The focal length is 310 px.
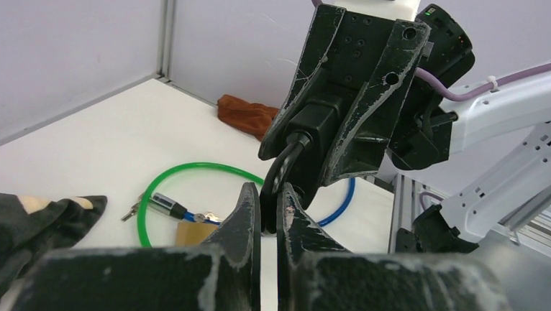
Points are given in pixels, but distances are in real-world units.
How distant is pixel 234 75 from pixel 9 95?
48.6cm

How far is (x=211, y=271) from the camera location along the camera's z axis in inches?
1.31

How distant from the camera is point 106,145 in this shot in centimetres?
60.7

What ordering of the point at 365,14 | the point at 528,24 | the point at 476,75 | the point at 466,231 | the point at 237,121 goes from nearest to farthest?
the point at 365,14, the point at 466,231, the point at 528,24, the point at 476,75, the point at 237,121

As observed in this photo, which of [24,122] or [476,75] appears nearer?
[24,122]

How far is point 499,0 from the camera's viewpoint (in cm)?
56.1

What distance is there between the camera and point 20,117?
0.583m

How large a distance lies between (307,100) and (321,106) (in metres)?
0.011

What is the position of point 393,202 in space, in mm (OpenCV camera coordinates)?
(274, 110, 724)

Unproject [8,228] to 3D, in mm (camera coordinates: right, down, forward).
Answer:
(-290, 79, 335)

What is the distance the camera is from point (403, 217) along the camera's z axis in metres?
0.692

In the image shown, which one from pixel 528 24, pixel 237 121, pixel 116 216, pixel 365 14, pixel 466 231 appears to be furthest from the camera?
pixel 237 121

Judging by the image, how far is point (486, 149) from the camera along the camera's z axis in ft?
2.327

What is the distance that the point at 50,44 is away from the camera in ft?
1.874

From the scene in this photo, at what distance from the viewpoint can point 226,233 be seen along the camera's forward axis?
0.087 metres

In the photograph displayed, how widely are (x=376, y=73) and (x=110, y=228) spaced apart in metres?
0.459

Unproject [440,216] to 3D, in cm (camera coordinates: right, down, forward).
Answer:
(26.1, 9.7, 49.0)

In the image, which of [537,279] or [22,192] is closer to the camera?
[22,192]

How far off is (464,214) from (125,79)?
0.802m

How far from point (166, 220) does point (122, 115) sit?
0.307m

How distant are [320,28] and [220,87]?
71.2 cm

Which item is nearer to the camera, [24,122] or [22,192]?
[22,192]

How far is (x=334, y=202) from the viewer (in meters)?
0.666
